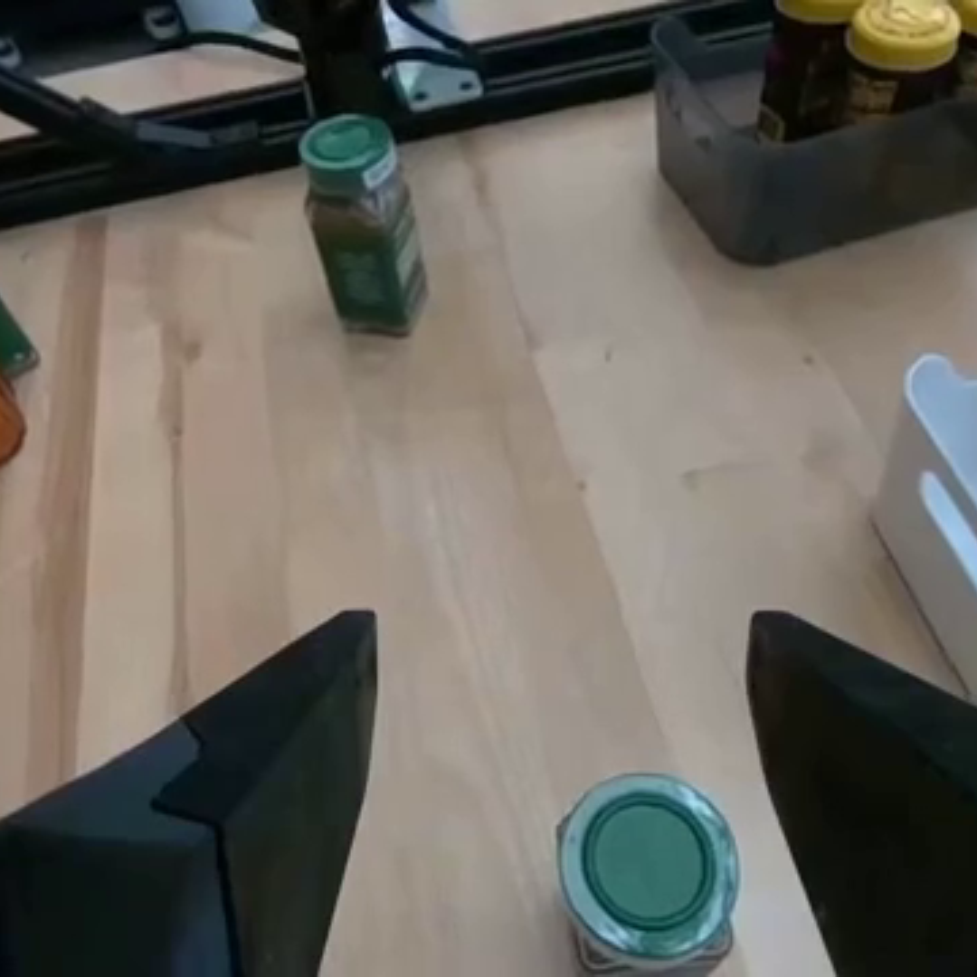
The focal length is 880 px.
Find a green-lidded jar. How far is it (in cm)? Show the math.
Location: (647, 869)
Edge pixels: (557, 875), (739, 875)
Span in pixels = 739 - 557 = 182 px
Real span ≈ 4.5 cm
Distance = focal length * real span / span in pixels = 880 * 4.5 / 182 = 21.8 cm
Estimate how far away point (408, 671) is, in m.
0.368
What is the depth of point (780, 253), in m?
0.479
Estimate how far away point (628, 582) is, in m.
0.382
